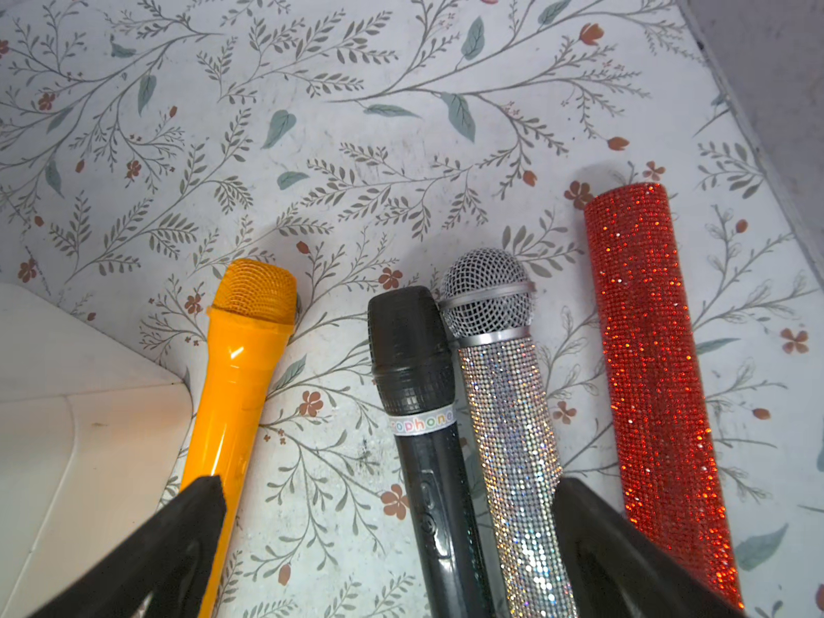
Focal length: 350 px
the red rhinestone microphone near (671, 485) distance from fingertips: 151 millimeters
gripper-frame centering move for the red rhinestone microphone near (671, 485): 132 millimeters to the right and 56 millimeters down
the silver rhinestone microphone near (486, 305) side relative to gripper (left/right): right
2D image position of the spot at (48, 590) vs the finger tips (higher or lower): lower
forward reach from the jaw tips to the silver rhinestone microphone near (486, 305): 93 millimeters
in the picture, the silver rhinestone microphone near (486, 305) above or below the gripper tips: above
